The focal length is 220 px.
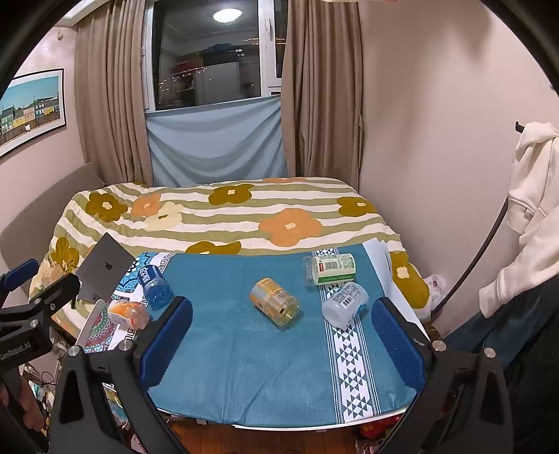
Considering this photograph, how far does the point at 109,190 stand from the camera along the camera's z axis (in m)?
1.099

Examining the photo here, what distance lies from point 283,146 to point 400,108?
33.26 inches

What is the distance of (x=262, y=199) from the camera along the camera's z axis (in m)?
1.128

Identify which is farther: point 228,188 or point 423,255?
point 228,188

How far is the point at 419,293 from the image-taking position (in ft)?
1.842

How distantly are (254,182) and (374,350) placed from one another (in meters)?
1.183

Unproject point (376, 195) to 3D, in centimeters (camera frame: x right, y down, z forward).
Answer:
(59.7, -26.3, 123.9)

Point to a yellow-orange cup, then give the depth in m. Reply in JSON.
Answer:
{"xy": [275, 301], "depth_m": 0.356}

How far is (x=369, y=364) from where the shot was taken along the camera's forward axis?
0.295 metres

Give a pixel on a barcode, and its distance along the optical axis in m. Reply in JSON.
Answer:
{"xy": [345, 303], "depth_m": 0.342}

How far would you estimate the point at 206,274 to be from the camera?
0.484m

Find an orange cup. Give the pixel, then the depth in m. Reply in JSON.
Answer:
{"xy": [128, 315], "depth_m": 0.316}

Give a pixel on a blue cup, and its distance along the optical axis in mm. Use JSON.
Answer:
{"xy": [156, 287], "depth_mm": 380}

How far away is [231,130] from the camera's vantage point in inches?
55.14

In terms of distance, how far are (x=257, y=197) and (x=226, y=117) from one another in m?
0.722

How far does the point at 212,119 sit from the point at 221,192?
0.620 meters

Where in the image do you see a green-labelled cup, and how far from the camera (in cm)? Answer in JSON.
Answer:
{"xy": [330, 268], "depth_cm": 41.8}

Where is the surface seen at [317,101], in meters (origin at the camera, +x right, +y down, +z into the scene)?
(0.238, -0.888, 1.195)

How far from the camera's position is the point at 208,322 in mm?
376

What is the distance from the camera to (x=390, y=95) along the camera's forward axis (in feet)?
2.837

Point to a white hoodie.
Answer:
(535, 196)

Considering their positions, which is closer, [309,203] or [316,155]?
[309,203]

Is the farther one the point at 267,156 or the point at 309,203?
the point at 267,156
